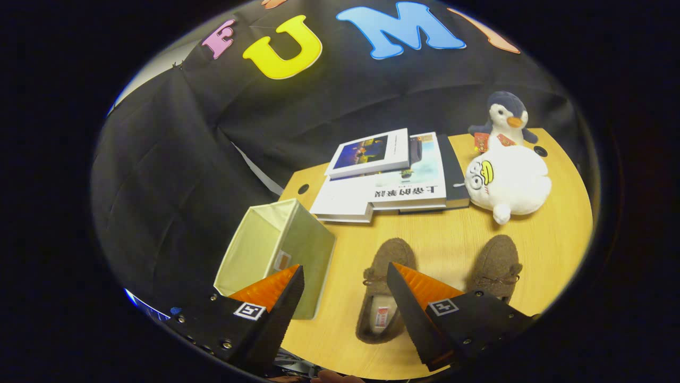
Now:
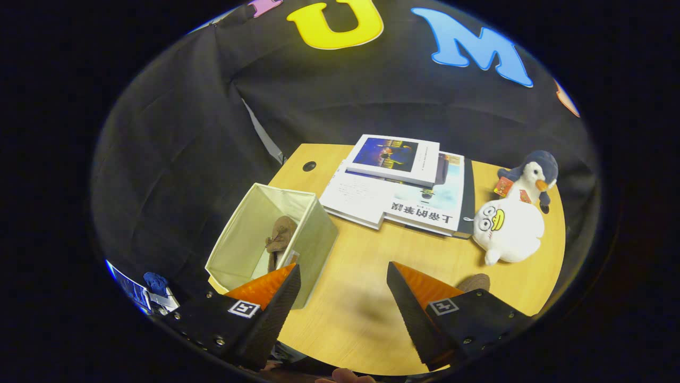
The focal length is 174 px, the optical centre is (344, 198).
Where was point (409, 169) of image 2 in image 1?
[382, 157]
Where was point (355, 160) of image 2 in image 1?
[335, 167]
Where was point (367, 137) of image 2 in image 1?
[343, 145]
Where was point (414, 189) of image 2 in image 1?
[393, 174]
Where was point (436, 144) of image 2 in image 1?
[404, 130]
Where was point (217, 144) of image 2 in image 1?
[218, 186]
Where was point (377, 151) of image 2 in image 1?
[353, 153]
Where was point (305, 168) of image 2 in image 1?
[299, 191]
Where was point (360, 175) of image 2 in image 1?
[343, 178]
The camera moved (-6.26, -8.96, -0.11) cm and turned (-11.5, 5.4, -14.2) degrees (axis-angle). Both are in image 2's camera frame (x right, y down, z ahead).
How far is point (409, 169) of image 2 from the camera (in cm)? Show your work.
Match in image 1: (382, 157)
Lens distortion: too large to triangulate
Depth by eye ≈ 38.0 cm
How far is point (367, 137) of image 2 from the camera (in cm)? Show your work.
Match in image 1: (343, 145)
Lens distortion: too large to triangulate
Depth by eye ≈ 50.5 cm
